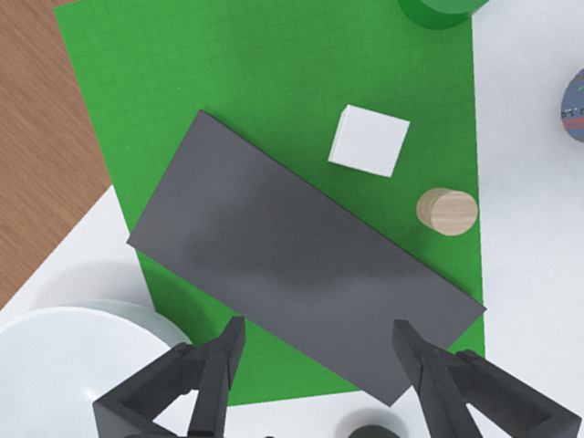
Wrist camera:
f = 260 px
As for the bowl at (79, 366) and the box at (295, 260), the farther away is the bowl.
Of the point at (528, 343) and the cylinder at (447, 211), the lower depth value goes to the cylinder at (447, 211).
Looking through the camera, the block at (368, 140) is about 156mm away.
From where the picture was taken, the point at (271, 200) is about 175mm away.
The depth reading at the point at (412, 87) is 175mm.
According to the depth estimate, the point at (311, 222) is 177mm from the camera.
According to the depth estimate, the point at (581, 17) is 162mm from the camera.
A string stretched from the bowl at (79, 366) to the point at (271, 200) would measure 230mm.
